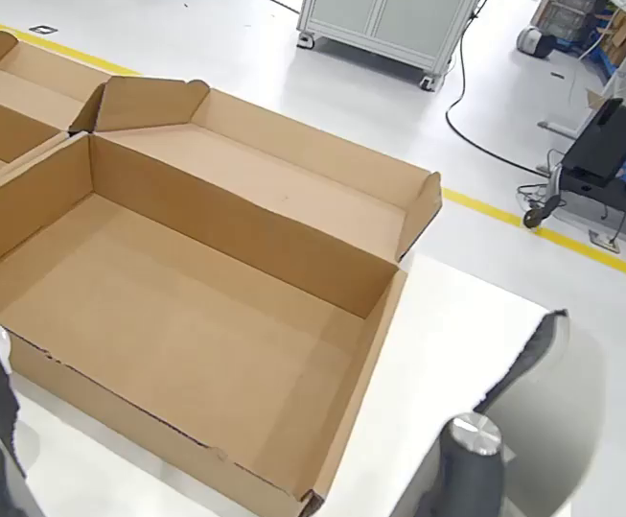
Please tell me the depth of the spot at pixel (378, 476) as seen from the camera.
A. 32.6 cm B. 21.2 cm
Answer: A
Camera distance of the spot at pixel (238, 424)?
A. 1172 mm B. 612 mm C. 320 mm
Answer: C
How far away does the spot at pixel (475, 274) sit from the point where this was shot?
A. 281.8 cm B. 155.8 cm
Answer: B
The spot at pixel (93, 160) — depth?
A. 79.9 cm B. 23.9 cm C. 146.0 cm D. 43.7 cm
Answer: D
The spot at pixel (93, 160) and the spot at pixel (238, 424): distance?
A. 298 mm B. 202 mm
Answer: A
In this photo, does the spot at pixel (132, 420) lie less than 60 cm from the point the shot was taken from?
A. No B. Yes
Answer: B
